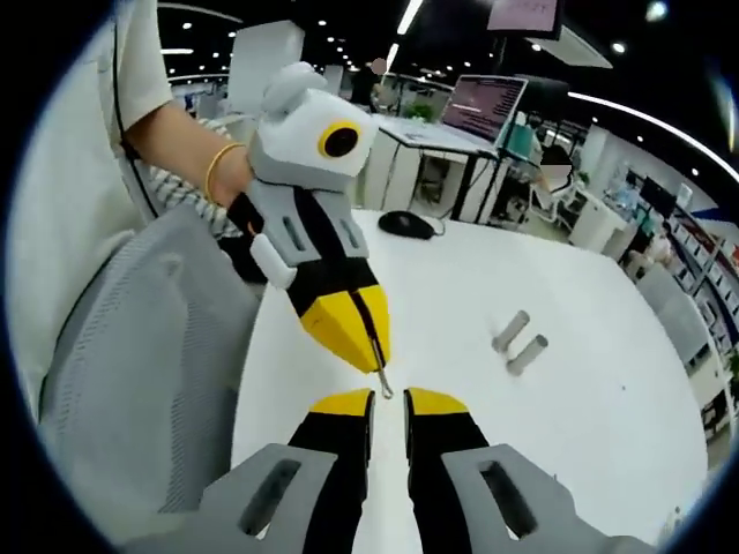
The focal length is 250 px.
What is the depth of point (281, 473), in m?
0.051
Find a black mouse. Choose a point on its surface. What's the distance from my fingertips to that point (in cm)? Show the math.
Where the fingertips would meet: at (388, 394), depth ≈ 12.5 cm
Black mouse: at (404, 224), depth ≈ 45.2 cm
Ahead = object depth - fingertip depth = 45.2 - 12.5 = 32.7 cm
Right of the fingertips ≈ 3.9 cm
Down from the fingertips ≈ -17.1 cm
Total distance = sqrt(ahead^2 + right^2 + down^2) = sqrt(32.7^2 + 3.9^2 + (-17.1)^2) = 37.1 cm
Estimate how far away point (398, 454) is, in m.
0.186
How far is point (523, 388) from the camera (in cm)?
25.0
